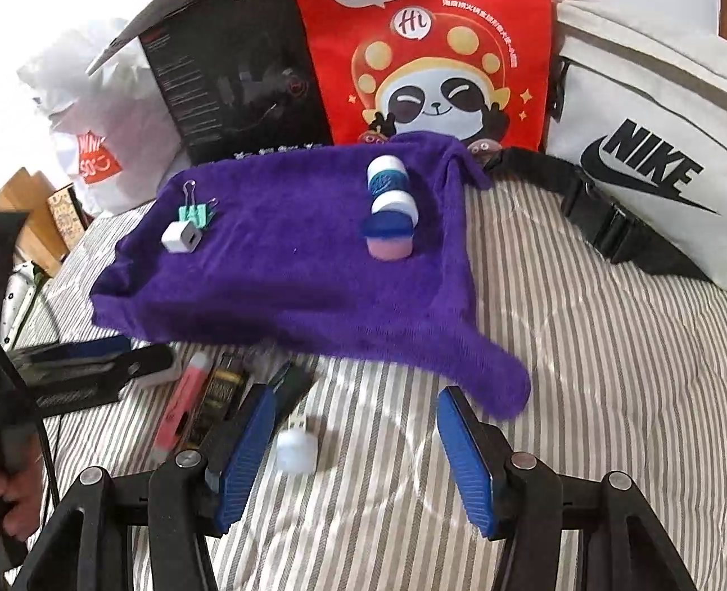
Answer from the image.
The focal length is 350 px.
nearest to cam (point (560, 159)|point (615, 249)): point (615, 249)
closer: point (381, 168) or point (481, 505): point (481, 505)
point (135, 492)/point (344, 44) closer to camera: point (135, 492)
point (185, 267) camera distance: 30.6 centimetres
